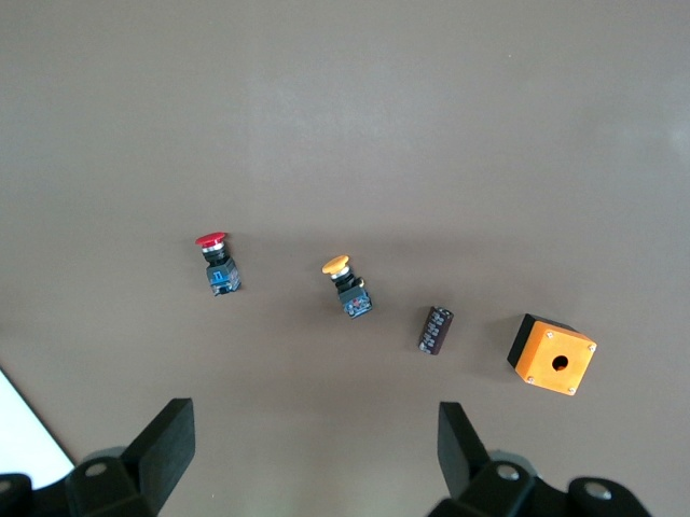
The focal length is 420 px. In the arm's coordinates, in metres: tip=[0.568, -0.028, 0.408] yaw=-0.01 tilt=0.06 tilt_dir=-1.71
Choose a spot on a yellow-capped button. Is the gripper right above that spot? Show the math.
Yellow-capped button: at (334, 266)
Going straight down, the gripper lands at: (339, 252)
Offset right in the image ≈ -0.005 m
Offset up in the image ≈ -0.014 m
Image right, in the arm's axes = (cos(yaw), sin(yaw)) = (cos(-0.01), sin(-0.01)) = (1.000, -0.010)
Image up, in the arm's axes = (-sin(yaw), cos(yaw)) = (0.010, 1.000)
Move = offset right × image right + offset up × image up = -0.005 × (1.000, -0.010) + (-0.014) × (0.010, 1.000) = (-0.005, -0.014) m
Target = tip + move = (0.568, -0.028) + (-0.005, -0.014) = (0.563, -0.042) m
Distance to move = √((-0.005)² + (-0.014)²) = 0.015 m
Lined up (within 0.02 m)? 0.015 < 0.02, so yes
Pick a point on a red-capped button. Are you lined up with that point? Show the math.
Red-capped button: at (211, 239)
Going straight down, the gripper lands at: (339, 252)
Offset right in the image ≈ -0.161 m
Offset up in the image ≈ 0.022 m
Image right, in the arm's axes = (cos(yaw), sin(yaw)) = (cos(-0.01), sin(-0.01)) = (1.000, -0.010)
Image up, in the arm's axes = (-sin(yaw), cos(yaw)) = (0.010, 1.000)
Move = offset right × image right + offset up × image up = -0.161 × (1.000, -0.010) + 0.022 × (0.010, 1.000) = (-0.161, 0.024) m
Target = tip + move = (0.568, -0.028) + (-0.161, 0.024) = (0.407, -0.004) m
Distance to move = √((-0.161)² + 0.024²) = 0.163 m
Lined up (within 0.02 m)? 0.163 ≥ 0.02, so no
